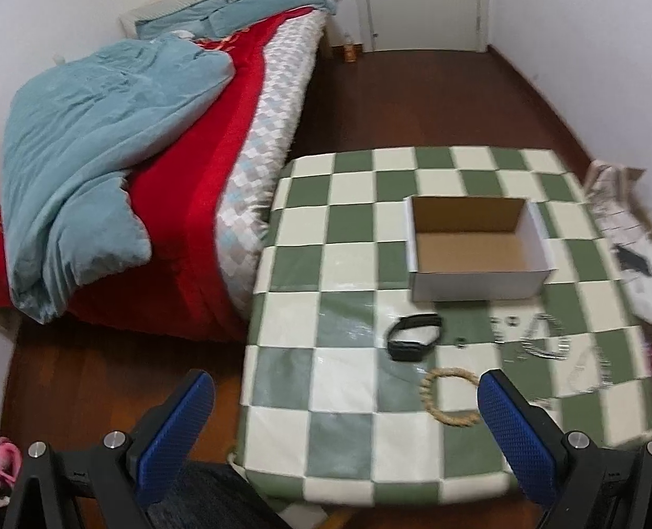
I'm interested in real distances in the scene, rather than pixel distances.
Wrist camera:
Input: If I drew a straight line from the spot at pixel (494, 301) to the spot at pixel (218, 323), how long would it be? Use a full sentence.
Output: The spot at pixel (218, 323) lies at a distance from the spot at pixel (494, 301) of about 51.3 centimeters.
Input: From the camera, how far is the spot at pixel (389, 21)? Use a full sentence.
Output: From where the picture was taken, the spot at pixel (389, 21) is about 177.2 centimeters away.
Input: Say which is nearer to the lens: the spot at pixel (398, 484) or the spot at pixel (218, 323). Use a full sentence.
Output: Of the spot at pixel (218, 323) and the spot at pixel (398, 484), the one nearer the lens is the spot at pixel (398, 484).
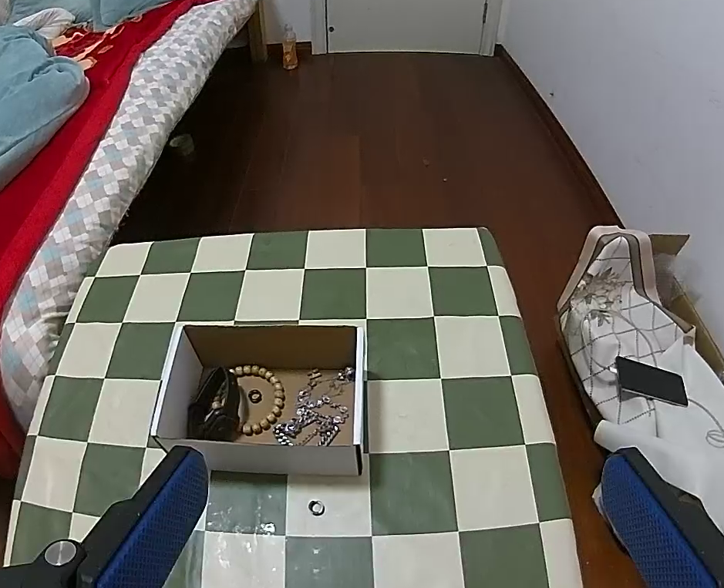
Input: If I drew a straight line from the spot at pixel (552, 196) to the spot at pixel (234, 27), how long would it be? Use a full sentence.
Output: The spot at pixel (234, 27) lies at a distance from the spot at pixel (552, 196) of about 123.9 centimeters.
Input: From the camera, how far is the spot at pixel (517, 471)? Use a full sentence.
Output: From where the picture was taken, the spot at pixel (517, 471) is about 41.0 centimeters away.
Input: Say which is nearer to the lens: the spot at pixel (31, 555) or the spot at pixel (632, 119). Use a full sentence.
Output: Of the spot at pixel (632, 119) and the spot at pixel (31, 555), the one nearer the lens is the spot at pixel (31, 555).
